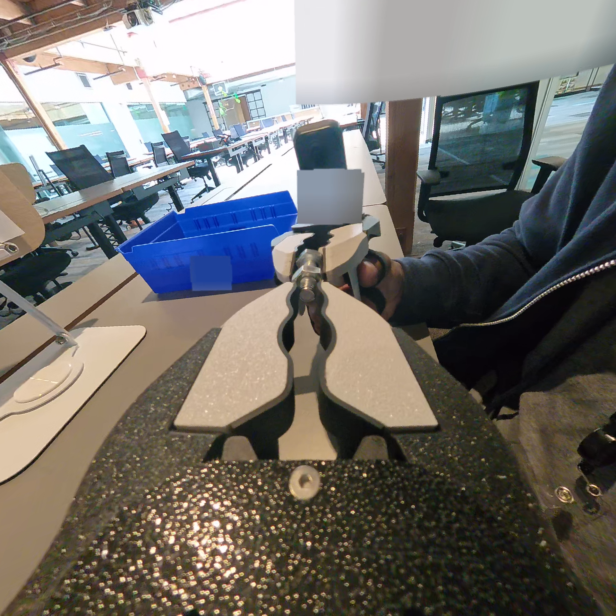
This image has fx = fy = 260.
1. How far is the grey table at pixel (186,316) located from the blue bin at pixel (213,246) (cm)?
~12.3 centimetres
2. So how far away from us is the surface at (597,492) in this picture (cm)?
~15.7 centimetres
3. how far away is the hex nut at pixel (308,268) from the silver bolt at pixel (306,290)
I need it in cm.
~1.5 centimetres
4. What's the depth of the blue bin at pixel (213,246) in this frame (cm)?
~42.7 centimetres
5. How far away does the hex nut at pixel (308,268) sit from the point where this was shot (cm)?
~13.7 centimetres
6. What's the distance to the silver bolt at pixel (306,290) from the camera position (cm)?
~12.8 centimetres
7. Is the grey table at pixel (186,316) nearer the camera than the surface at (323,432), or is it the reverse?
the surface at (323,432)
